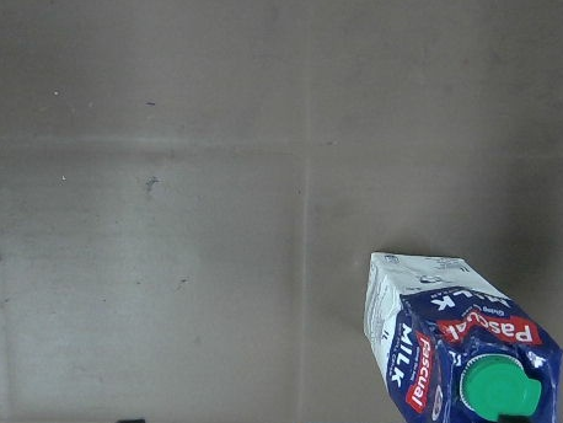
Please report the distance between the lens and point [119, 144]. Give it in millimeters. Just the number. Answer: 440
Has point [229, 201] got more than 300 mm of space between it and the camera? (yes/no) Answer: yes
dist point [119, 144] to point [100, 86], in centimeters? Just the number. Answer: 4.5
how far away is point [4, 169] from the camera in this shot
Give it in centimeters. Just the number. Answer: 44.2
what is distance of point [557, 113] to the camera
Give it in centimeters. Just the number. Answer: 44.0
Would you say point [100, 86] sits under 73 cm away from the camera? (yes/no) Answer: yes
